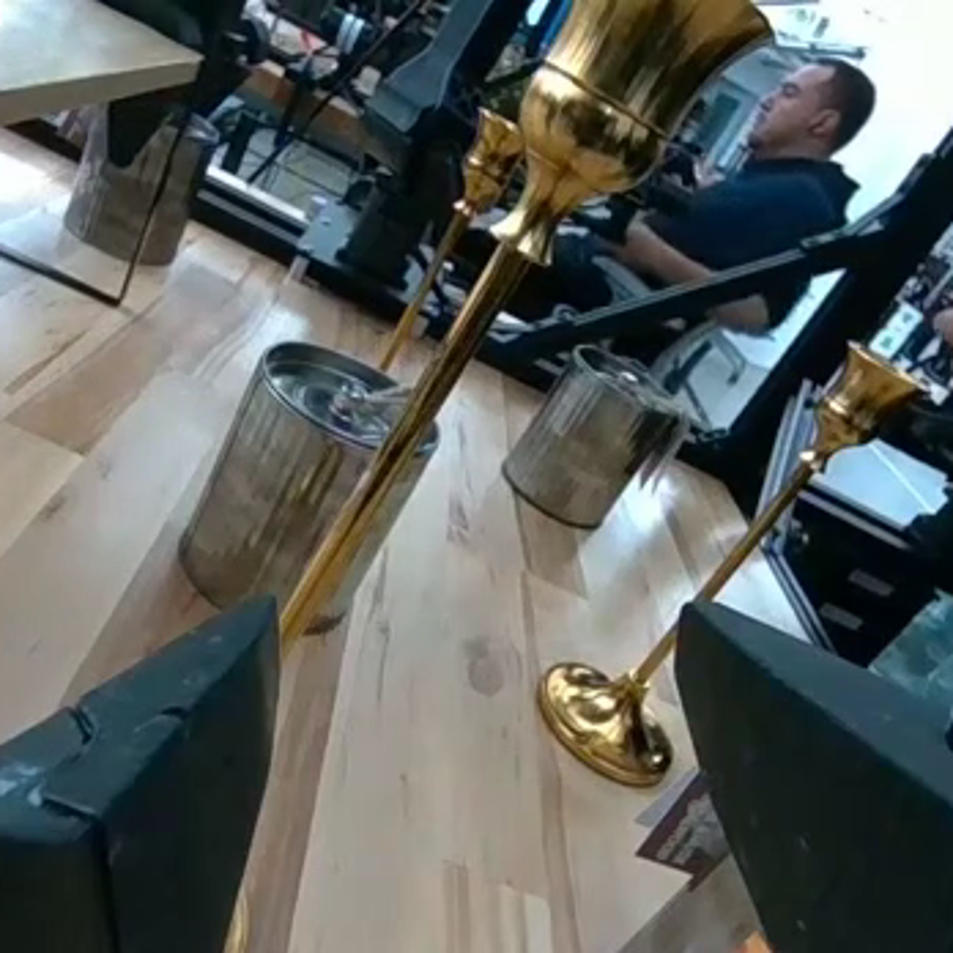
the gold candlestick at pixel 601,721 target offset from the fingertips ... right 3 inches, down 7 inches, forward 10 inches
